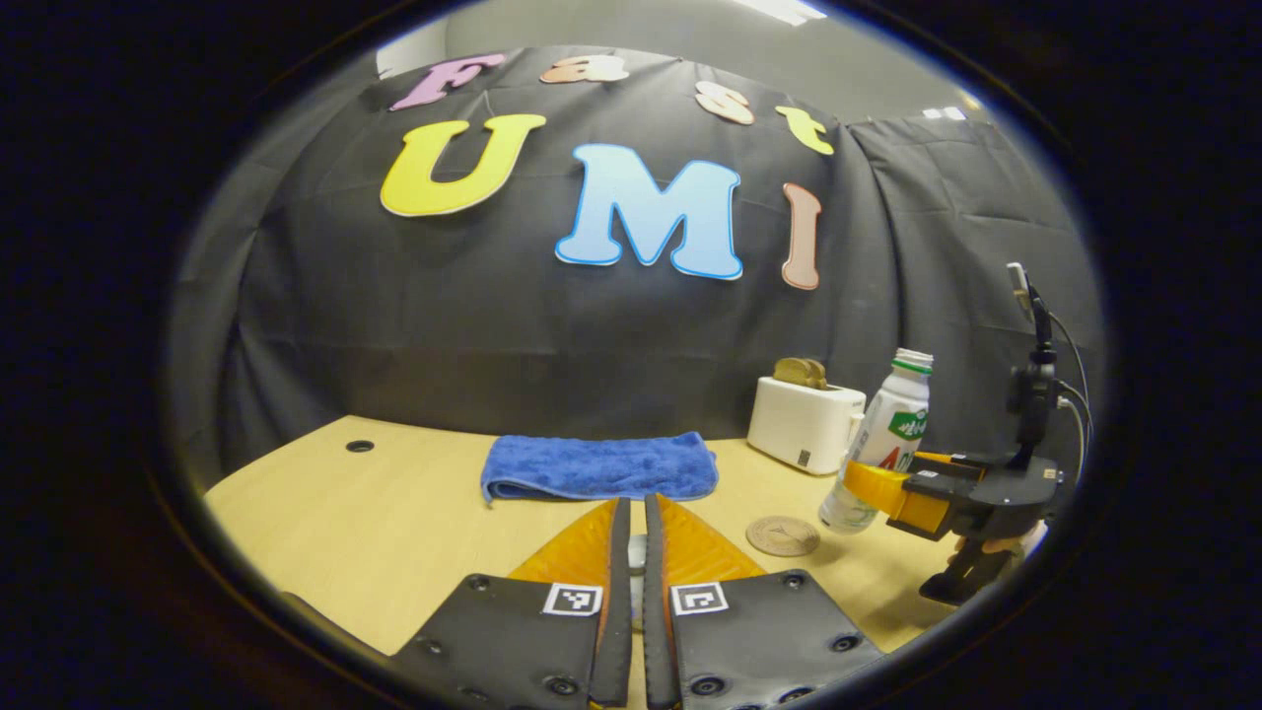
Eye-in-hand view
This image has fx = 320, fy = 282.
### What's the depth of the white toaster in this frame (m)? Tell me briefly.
Roughly 0.514 metres from the viewpoint.

